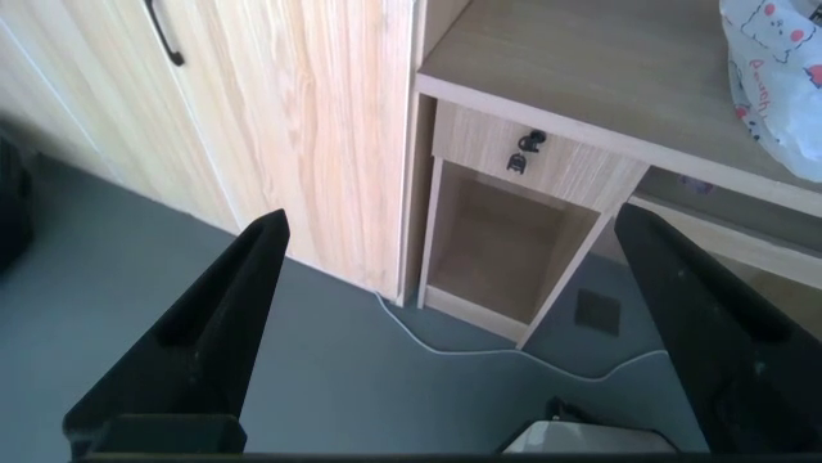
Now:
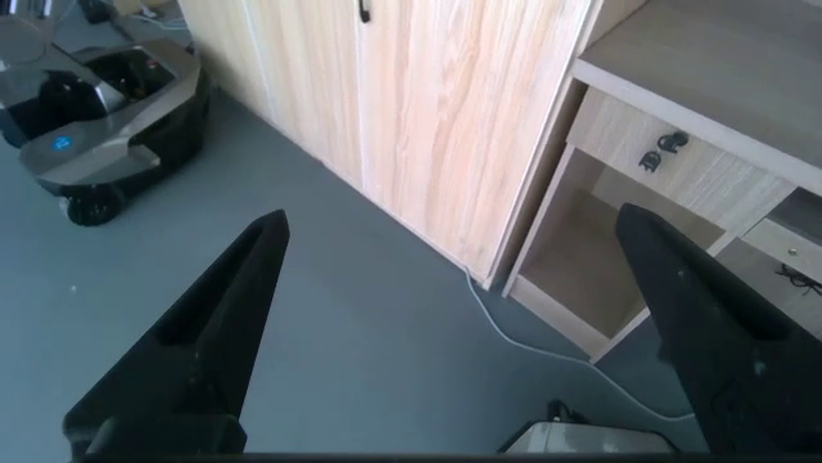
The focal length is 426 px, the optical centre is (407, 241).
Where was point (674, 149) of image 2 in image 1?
[536, 148]
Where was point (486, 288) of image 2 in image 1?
[400, 305]
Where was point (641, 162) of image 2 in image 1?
[509, 166]
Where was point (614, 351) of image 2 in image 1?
[535, 333]
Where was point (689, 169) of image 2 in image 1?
[554, 163]
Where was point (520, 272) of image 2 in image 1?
[428, 282]
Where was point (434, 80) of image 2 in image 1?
[278, 115]
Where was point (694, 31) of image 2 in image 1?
[526, 19]
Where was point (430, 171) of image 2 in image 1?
[306, 207]
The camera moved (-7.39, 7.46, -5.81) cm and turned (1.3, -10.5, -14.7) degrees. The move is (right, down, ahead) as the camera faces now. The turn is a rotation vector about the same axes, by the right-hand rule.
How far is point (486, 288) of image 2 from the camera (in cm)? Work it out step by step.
Match in image 1: (400, 305)
Lens distortion: small
Without the rotation = (400, 305) rotated by (-1.3, 10.5, 14.7) degrees = (460, 322)
Disparity in y = 322 - 288 = 34 px
Pixels from centre = 322 - 241 = 81 px
Depth = (focal length * move down - pixels from centre * move ahead) / disparity = (426 * 7.46 - 81 * (-5.81)) / 34 = (3177.96 - (-470.61)) / 34 = 3648.57 / 34 = 107.3 cm
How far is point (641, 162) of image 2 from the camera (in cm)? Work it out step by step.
Match in image 1: (509, 166)
Lens distortion: small
Without the rotation = (509, 166) rotated by (-1.3, 10.5, 14.7) degrees = (611, 212)
Disparity in y = 212 - 162 = 50 px
Pixels from centre = 212 - 241 = -29 px
Depth = (focal length * move down - pixels from centre * move ahead) / disparity = (426 * 7.46 - (-29) * (-5.81)) / 50 = (3177.96 - 168.49) / 50 = 3009.47 / 50 = 60.2 cm
